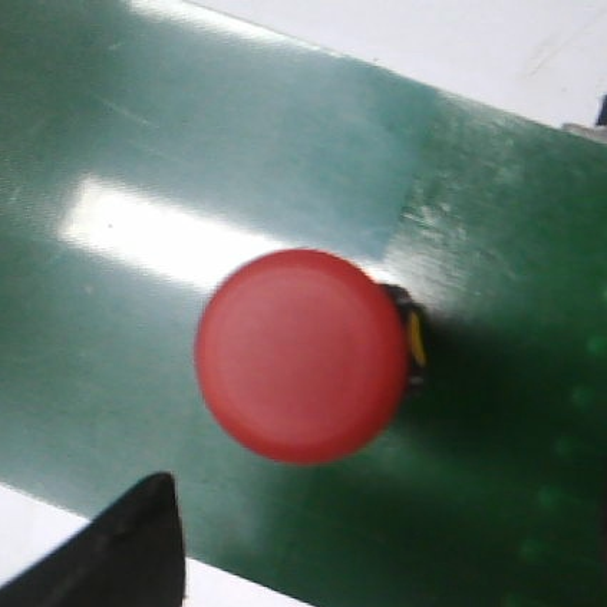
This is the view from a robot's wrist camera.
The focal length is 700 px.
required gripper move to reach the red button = Left by 2 cm, then up by 3 cm, then forward by 1 cm
